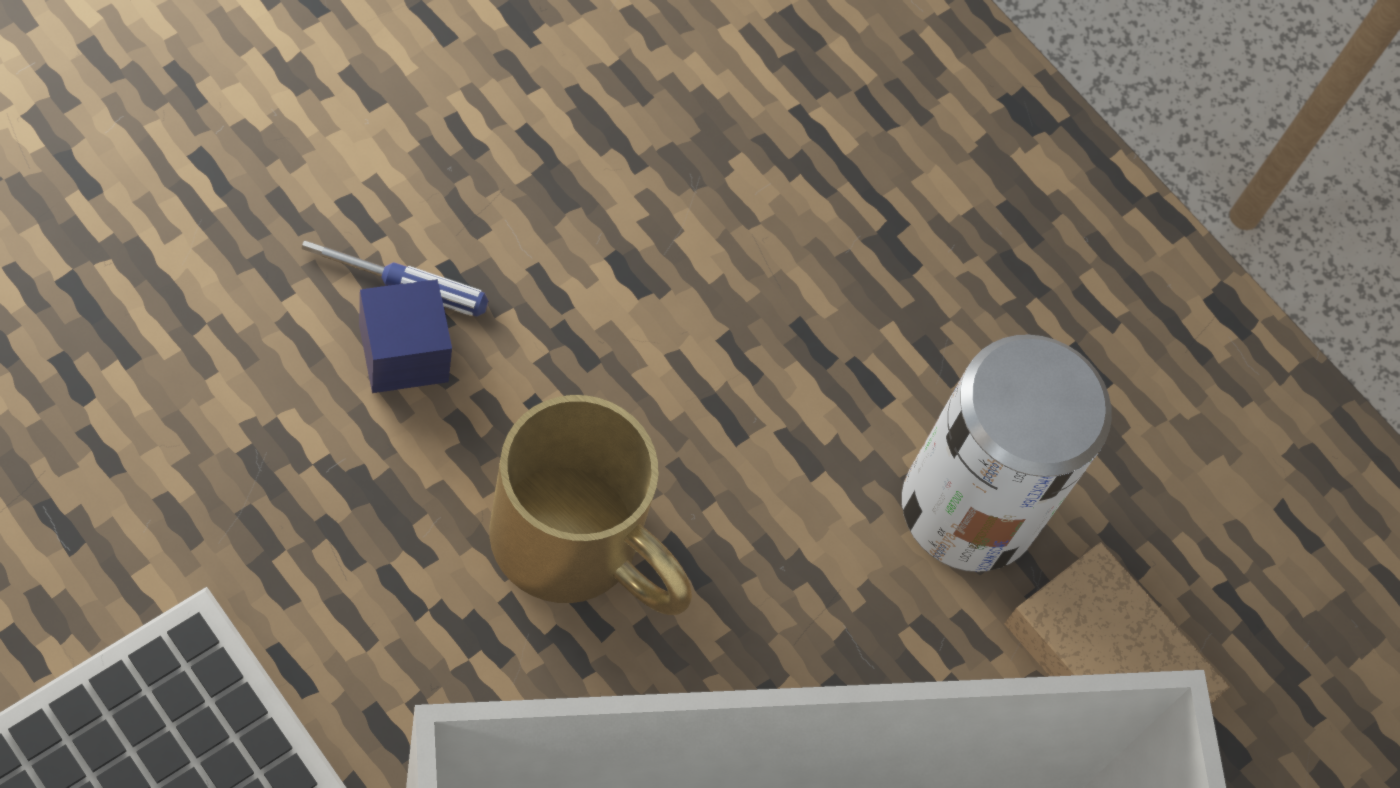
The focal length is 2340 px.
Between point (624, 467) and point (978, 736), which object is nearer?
point (978, 736)

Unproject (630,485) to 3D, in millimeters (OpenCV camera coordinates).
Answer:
(-31, 41, 1048)

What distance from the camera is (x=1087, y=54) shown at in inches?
86.56

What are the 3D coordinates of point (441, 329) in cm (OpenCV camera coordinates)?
(-11.7, -2.9, 105.7)

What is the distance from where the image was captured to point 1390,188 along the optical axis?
2183 mm

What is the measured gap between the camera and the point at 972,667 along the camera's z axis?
106.3cm

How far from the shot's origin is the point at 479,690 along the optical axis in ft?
3.365

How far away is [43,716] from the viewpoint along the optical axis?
0.977m

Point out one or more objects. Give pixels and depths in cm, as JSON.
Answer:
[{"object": "mug", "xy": [581, 491], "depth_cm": 106.8}, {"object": "cube", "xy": [405, 335], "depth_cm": 105.4}]

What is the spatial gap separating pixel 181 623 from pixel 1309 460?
53.9 cm

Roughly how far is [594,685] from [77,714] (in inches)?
8.71

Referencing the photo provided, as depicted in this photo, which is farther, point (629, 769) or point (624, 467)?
point (624, 467)

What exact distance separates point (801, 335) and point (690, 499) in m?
0.104

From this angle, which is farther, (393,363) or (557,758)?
(393,363)

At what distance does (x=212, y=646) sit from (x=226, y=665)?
0.037 feet

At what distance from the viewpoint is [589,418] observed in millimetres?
1022

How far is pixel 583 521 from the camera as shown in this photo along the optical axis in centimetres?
106.2

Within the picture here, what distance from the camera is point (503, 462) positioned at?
0.990 m
